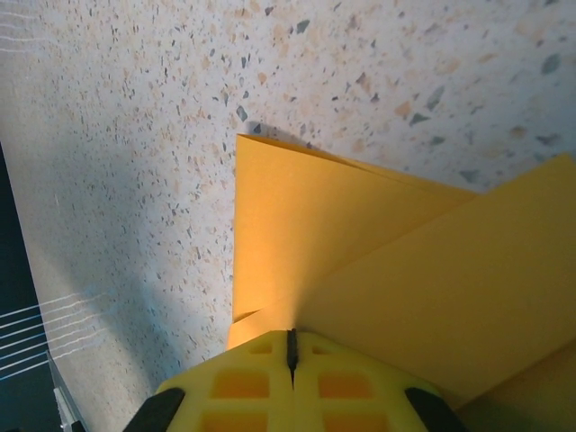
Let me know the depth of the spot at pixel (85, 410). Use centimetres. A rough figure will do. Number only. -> 43
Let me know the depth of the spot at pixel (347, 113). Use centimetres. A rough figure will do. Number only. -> 7
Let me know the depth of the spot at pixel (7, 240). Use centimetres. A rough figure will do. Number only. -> 59
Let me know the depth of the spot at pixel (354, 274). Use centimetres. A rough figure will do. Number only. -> 7
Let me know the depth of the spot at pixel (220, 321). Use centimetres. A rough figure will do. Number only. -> 13
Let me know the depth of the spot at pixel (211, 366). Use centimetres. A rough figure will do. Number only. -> 7
